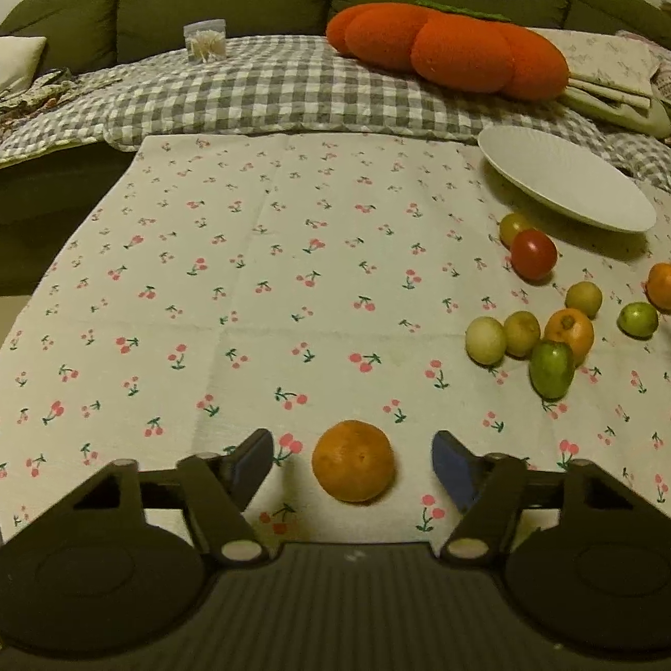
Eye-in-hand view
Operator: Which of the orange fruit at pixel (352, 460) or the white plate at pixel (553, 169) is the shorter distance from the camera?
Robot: The orange fruit.
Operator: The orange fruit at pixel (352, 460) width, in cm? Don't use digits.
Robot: Four centimetres.
